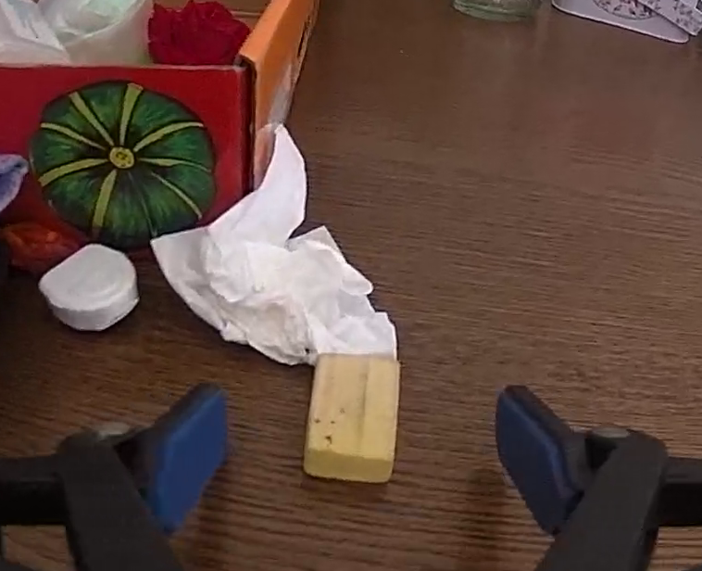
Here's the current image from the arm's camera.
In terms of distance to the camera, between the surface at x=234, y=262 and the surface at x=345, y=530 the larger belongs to the surface at x=234, y=262.
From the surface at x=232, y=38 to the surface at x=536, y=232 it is 154 millimetres.
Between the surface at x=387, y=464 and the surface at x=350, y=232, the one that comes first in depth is the surface at x=387, y=464.
